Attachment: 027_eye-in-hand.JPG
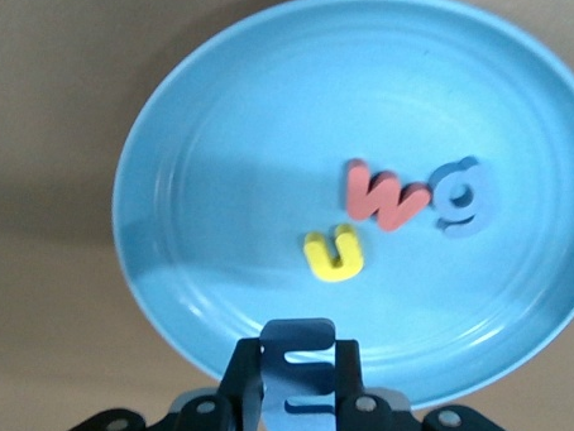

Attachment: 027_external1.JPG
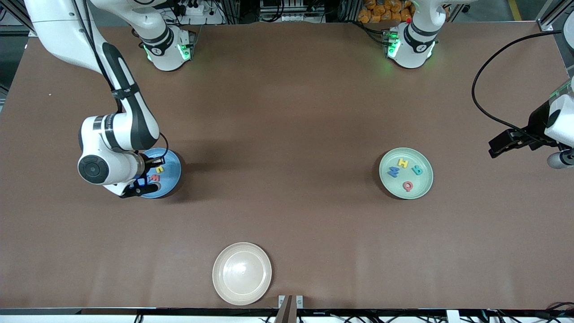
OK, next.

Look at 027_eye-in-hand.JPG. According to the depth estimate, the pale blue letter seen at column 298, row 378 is 0.14 m from the camera.
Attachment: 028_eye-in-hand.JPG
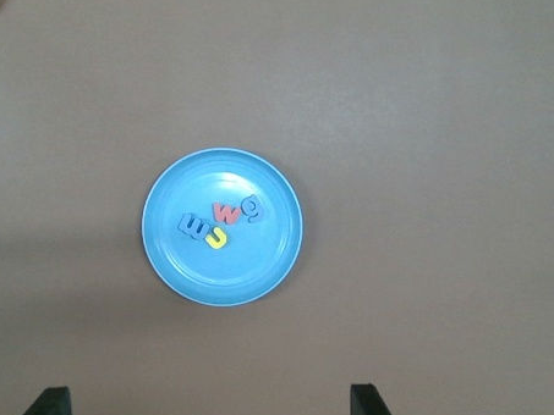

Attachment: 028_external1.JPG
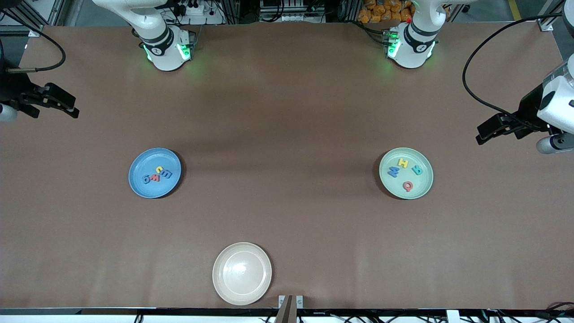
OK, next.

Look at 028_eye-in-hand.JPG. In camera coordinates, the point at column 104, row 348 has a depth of 0.61 m.
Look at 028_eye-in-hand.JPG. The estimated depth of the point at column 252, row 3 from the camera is 0.58 m.
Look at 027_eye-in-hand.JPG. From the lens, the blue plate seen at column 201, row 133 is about 0.19 m away.
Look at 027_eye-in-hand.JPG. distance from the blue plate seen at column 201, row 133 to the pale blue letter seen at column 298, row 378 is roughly 0.10 m
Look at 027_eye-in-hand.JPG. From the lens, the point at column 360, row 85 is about 0.18 m away.
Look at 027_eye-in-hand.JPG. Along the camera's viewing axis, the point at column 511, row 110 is 0.17 m out.
